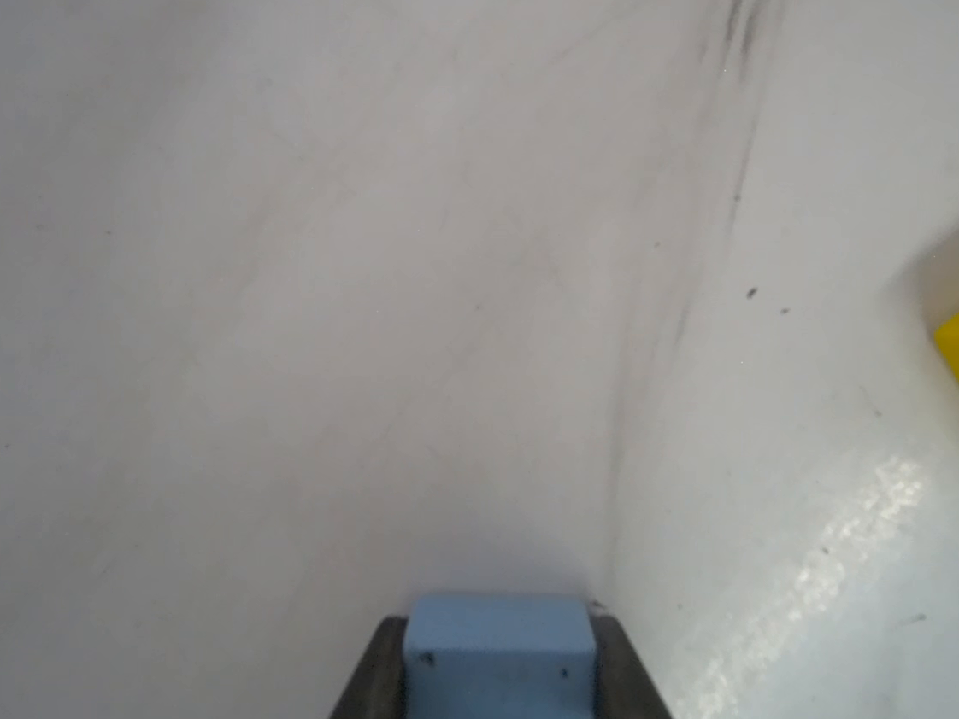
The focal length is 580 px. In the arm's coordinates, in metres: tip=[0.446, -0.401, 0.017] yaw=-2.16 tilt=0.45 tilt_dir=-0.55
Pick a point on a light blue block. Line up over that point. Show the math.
Light blue block: pixel (498, 655)
Going straight down, the gripper lands at: (500, 653)
Offset right in the picture: about 0.000 m
Offset up in the picture: about 0.006 m
Picture right, in the arm's axes = (cos(yaw), sin(yaw)) = (cos(-2.16), sin(-2.16)) = (-0.556, -0.831)
Picture up, in the arm's axes = (-sin(yaw), cos(yaw)) = (0.831, -0.556)
Move = offset right * picture right + offset up * picture up = 0.000 * (-0.556, -0.831) + 0.006 * (0.831, -0.556) = (0.005, -0.003) m
Goal = tip + move = (0.446, -0.401) + (0.005, -0.003) = (0.451, -0.404) m
Distance to move = sqrt(0.005^2 + (-0.003)^2) = 0.006 m
Already lined up (within 0.02 m)? 0.006 < 0.02, so yes
